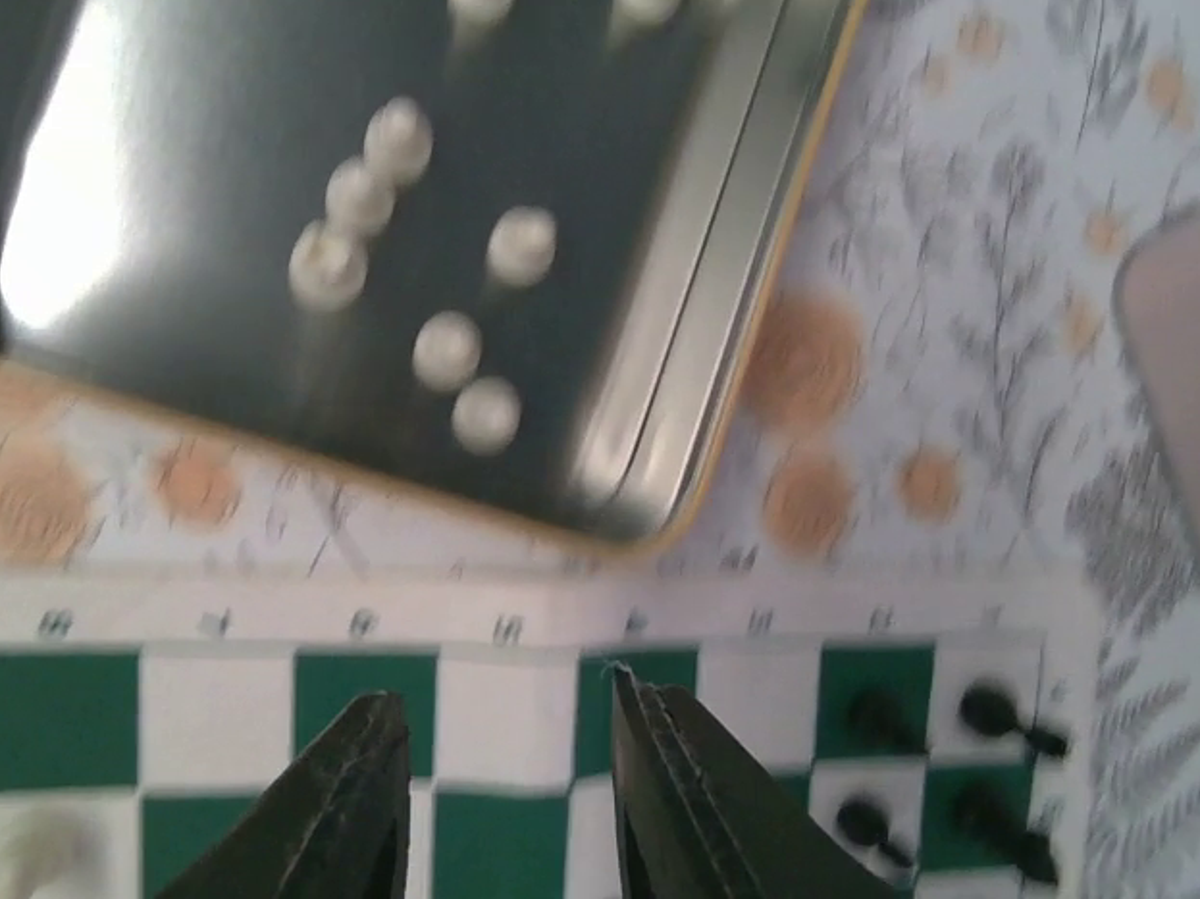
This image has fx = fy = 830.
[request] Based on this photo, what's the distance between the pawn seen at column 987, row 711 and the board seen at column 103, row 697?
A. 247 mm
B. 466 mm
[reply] A.
